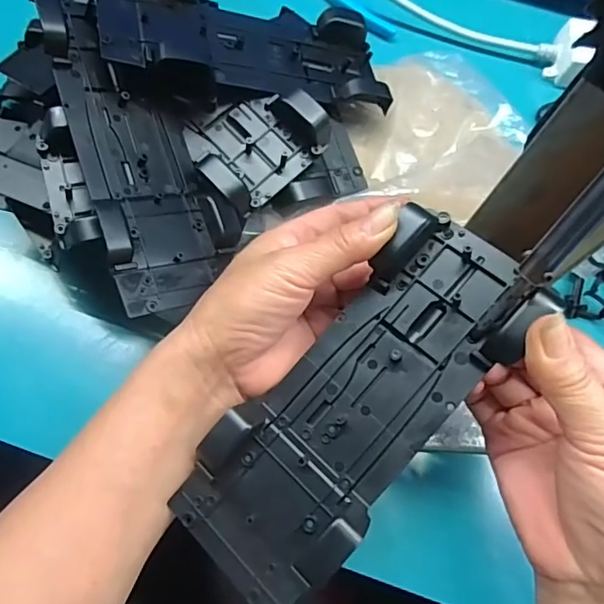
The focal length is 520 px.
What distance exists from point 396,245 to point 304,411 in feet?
0.298

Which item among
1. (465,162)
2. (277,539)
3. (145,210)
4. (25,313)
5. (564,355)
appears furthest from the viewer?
(465,162)

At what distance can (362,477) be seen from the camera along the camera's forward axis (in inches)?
9.57

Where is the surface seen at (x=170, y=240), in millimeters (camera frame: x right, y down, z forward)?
(-72, -34, 274)

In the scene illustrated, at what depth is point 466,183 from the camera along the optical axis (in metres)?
0.358

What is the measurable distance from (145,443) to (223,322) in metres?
0.067

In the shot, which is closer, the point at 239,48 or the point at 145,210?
the point at 145,210

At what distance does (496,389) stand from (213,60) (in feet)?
0.804

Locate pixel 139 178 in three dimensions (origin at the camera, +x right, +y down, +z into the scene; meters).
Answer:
(-0.092, -0.070, 0.281)

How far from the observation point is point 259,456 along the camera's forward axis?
0.247 m

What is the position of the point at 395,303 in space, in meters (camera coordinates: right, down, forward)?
(0.044, 0.001, 0.257)

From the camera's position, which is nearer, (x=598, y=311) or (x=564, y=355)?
(x=564, y=355)

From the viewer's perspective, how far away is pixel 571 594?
9.04 inches

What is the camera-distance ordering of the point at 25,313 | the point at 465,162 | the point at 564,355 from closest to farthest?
1. the point at 564,355
2. the point at 25,313
3. the point at 465,162

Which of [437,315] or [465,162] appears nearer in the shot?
[437,315]

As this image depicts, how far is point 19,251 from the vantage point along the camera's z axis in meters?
0.328

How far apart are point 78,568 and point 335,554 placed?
0.365ft

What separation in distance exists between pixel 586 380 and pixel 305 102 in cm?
20.5

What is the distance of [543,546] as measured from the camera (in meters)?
0.235

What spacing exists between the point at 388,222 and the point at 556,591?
174 mm

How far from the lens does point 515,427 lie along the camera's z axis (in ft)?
0.886

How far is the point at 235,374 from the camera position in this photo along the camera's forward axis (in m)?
0.251

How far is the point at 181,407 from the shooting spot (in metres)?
0.243
